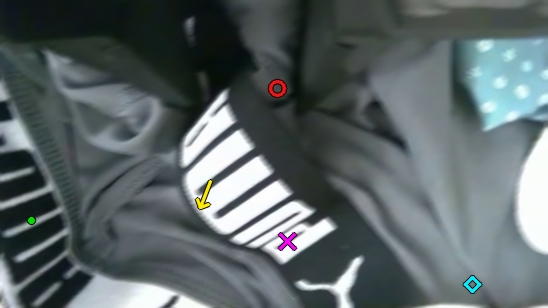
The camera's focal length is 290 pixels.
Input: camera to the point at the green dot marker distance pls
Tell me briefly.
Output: Estimated at 11.4 cm.
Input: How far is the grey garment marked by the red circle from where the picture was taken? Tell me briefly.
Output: 10.0 cm from the camera.
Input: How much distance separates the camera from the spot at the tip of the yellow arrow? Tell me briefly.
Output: Looks like 10.7 cm.
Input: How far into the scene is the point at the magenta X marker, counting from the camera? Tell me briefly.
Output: Close to 11.2 cm.
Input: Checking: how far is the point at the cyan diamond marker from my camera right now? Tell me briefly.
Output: About 11.4 cm.
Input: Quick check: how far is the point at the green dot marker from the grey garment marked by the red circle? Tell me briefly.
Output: About 11.0 cm apart.
